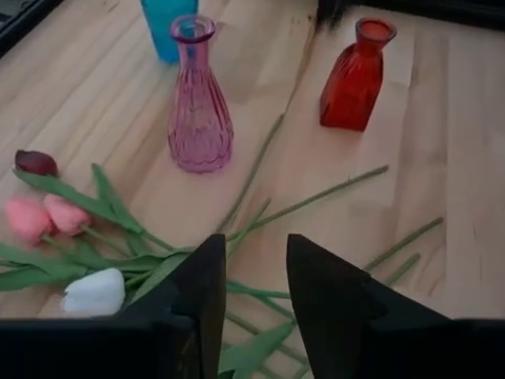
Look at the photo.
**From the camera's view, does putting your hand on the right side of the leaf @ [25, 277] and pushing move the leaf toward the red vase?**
no

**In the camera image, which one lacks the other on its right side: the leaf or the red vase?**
the red vase

